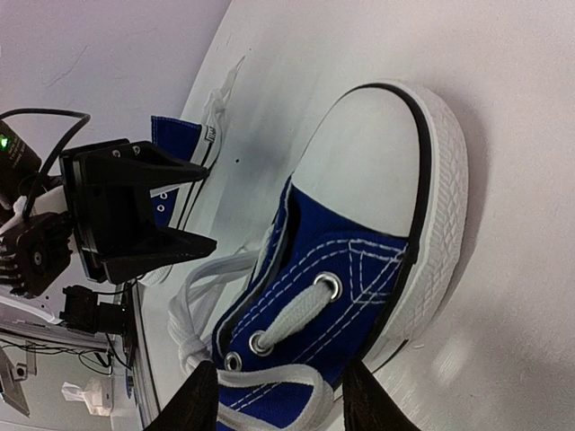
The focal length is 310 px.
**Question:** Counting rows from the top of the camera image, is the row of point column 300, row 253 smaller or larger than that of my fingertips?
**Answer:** Smaller

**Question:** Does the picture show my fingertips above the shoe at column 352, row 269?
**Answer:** No

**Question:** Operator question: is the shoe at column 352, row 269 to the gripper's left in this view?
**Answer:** No

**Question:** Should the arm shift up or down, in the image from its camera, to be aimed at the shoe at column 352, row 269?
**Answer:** Up

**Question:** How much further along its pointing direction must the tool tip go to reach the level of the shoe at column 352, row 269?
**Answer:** Approx. 0.010 meters

